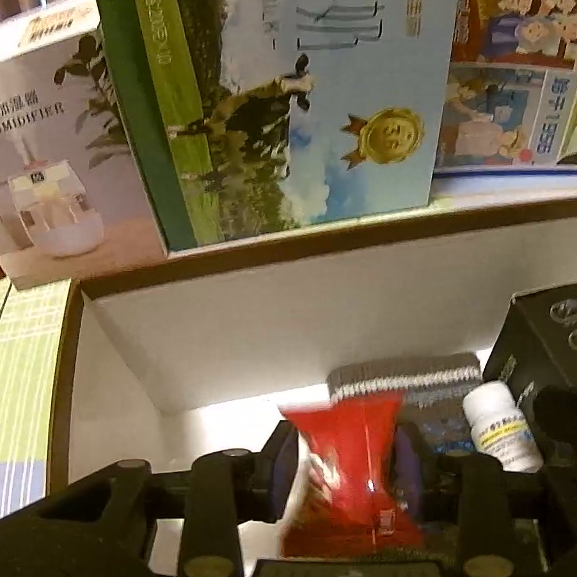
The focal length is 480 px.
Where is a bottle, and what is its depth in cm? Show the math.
Location: (500, 432)
Endpoints: (473, 442), (526, 420)
Span in the image = sqrt((526 - 473)**2 + (442 - 420)**2) = 57 px
Physical span ~ 2.7 cm
Depth = focal length * physical span / span in the image = 480 * 2.7 / 57 = 22.7 cm
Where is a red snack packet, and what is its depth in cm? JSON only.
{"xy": [350, 473], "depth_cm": 13.2}
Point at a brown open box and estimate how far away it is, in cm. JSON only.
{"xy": [396, 272], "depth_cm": 20.3}
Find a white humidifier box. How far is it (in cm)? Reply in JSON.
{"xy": [23, 160], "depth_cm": 23.0}
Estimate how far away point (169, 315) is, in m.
0.191
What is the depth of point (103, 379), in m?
0.175
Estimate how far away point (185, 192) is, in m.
0.244
